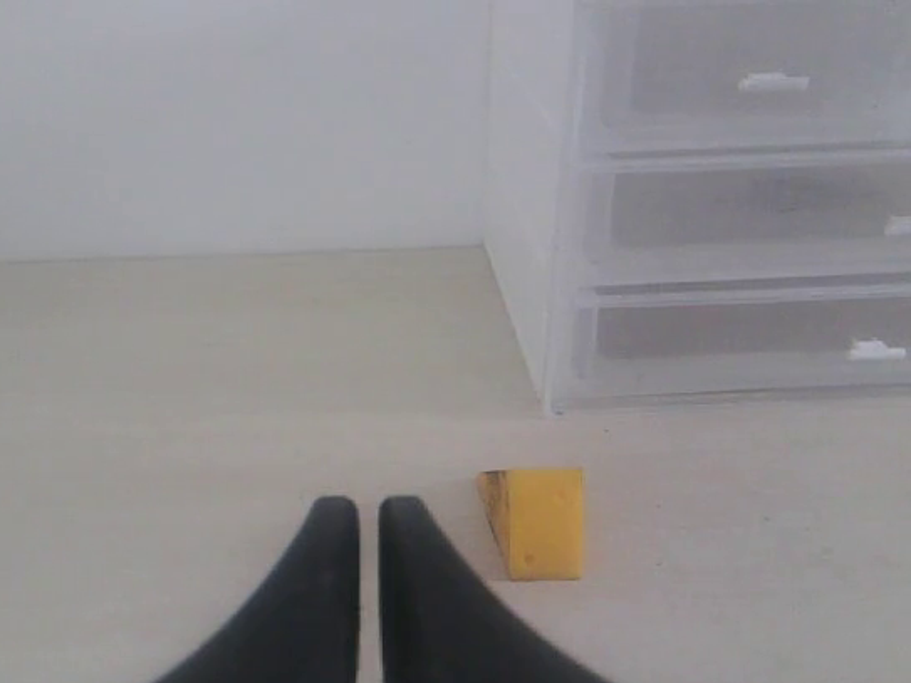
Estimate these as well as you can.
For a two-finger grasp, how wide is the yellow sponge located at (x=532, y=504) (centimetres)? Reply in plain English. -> The width across the yellow sponge located at (x=532, y=504) works out to 4.3 cm.
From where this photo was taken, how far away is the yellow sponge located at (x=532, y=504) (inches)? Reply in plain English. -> The range from the camera to the yellow sponge located at (x=532, y=504) is 14.1 in.
